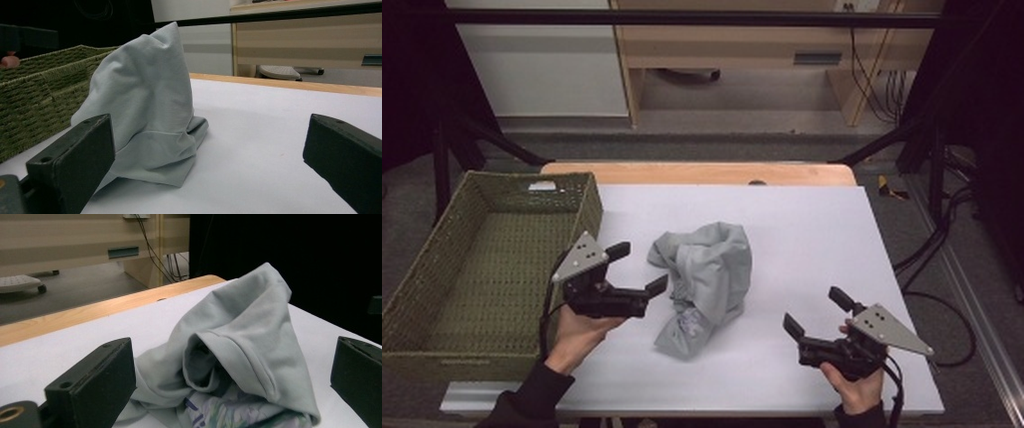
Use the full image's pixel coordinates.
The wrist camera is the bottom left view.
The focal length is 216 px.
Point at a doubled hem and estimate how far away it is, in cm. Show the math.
Position in the image: (233, 350)
Opposite edges: (211, 331), (262, 396)
Span in pixels = √((262 − 211)² + (396 − 331)²) = 83 px
True span ≈ 6.8 cm
Distance from the camera = focal length × true span / span in pixels = 216 × 6.8 / 83 = 17.7 cm
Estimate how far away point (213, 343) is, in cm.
17.1
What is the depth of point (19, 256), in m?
1.096
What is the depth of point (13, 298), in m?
1.377
